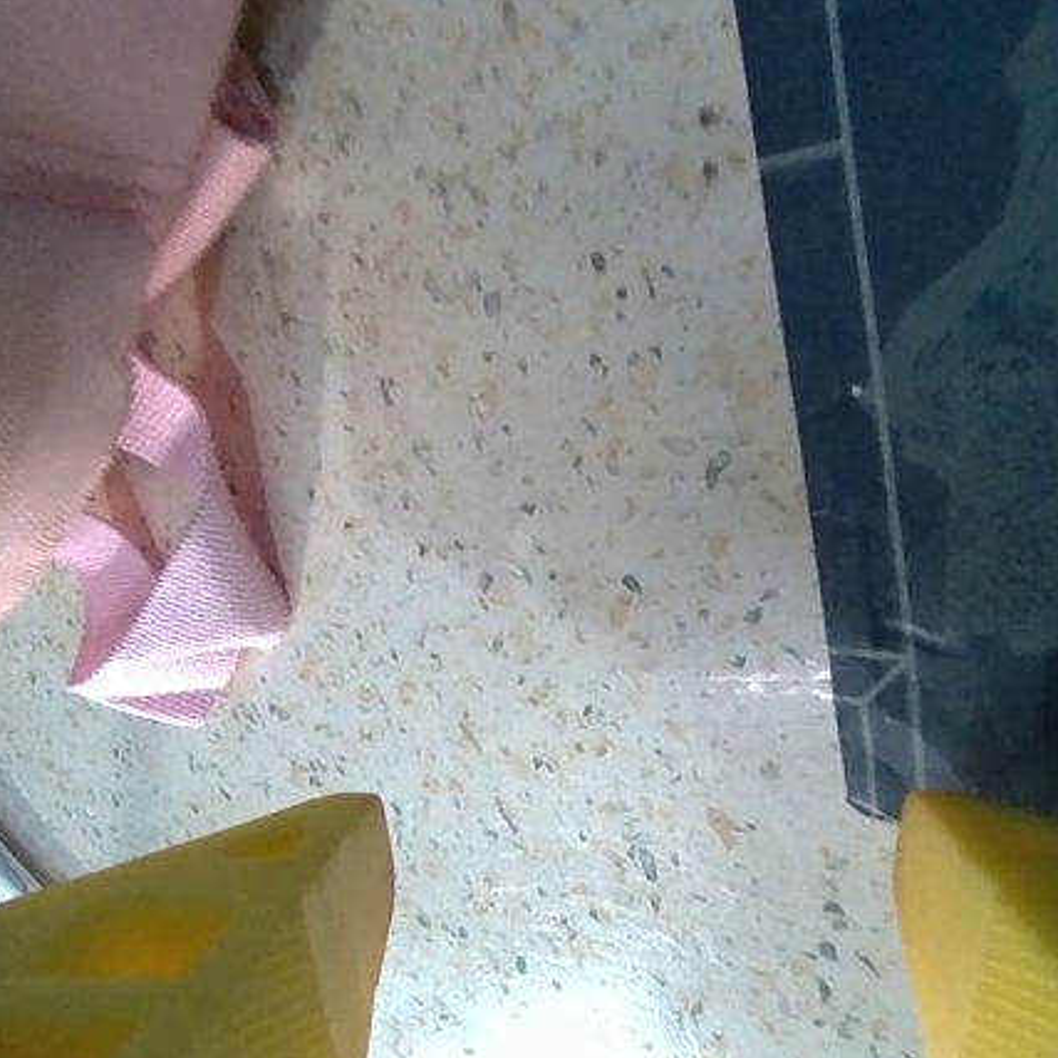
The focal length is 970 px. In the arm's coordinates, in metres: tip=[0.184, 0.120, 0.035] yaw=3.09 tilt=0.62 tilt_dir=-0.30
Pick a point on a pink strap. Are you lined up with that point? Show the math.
Pink strap: at (164, 640)
Where the gripper would land if it went straight down: (782, 708)
Offset right in the picture ≈ -0.111 m
Offset up in the picture ≈ -0.016 m (measured parallel to the ground, though from here the point appears above the landing spot)
Picture right, in the arm's axes = (cos(yaw), sin(yaw)) = (cos(3.09), sin(3.09)) = (-0.999, 0.052)
Picture up, in the arm's axes = (-sin(yaw), cos(yaw)) = (-0.052, -0.999)
Move = offset right × picture right + offset up × picture up = -0.111 × (-0.999, 0.052) + (-0.016) × (-0.052, -0.999) = (0.112, 0.010) m
New position = tip + move = (0.184, 0.120) + (0.112, 0.010) = (0.296, 0.130) m
Length of the move = √(0.112² + 0.010²) = 0.112 m
Lined up (within 0.02 m)? 0.112 ≥ 0.02, so no
